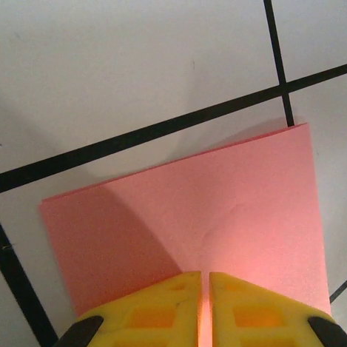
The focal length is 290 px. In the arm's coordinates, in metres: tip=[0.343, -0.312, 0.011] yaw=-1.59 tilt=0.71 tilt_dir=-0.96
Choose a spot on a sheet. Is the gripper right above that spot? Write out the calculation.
Sheet: at (222, 199)
Going straight down, the gripper lands at: (200, 283)
Offset right in the picture: about 0.008 m
Offset up in the picture: about 0.026 m
Picture right, in the arm's axes = (cos(yaw), sin(yaw)) = (cos(-1.59), sin(-1.59)) = (-0.019, -1.000)
Picture up, in the arm's axes = (-sin(yaw), cos(yaw)) = (1.000, -0.019)
Move = offset right * picture right + offset up * picture up = 0.008 * (-0.019, -1.000) + 0.026 * (1.000, -0.019) = (0.026, -0.008) m
Goal = tip + move = (0.343, -0.312) + (0.026, -0.008) = (0.369, -0.320) m
Distance to move = sqrt(0.026^2 + (-0.008)^2) = 0.027 m
Lined up (within 0.02 m)? 0.027 >= 0.02, so no
